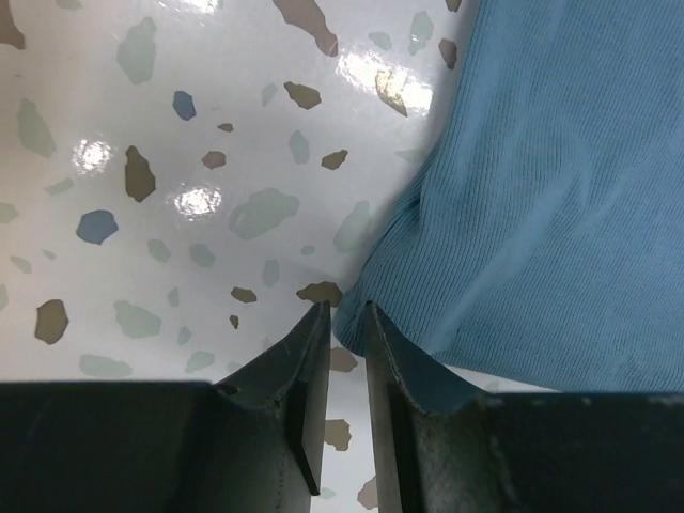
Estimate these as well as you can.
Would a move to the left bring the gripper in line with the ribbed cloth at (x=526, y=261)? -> No
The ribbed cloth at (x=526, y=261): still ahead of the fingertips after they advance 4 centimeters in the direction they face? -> No
